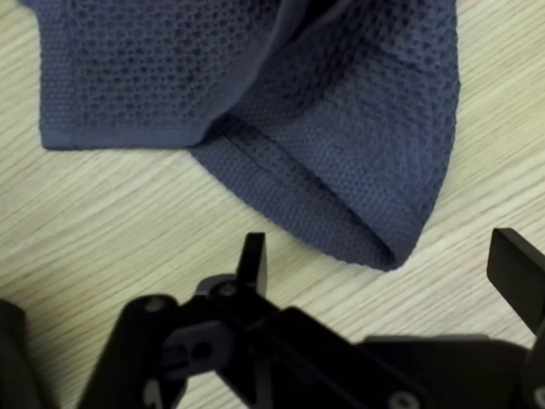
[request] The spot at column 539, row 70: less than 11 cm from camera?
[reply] no
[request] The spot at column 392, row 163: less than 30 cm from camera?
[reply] yes
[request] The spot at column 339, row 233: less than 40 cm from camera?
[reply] yes
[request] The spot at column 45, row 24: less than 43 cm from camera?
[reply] yes
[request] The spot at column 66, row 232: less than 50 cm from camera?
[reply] yes
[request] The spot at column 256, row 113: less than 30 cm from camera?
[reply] yes
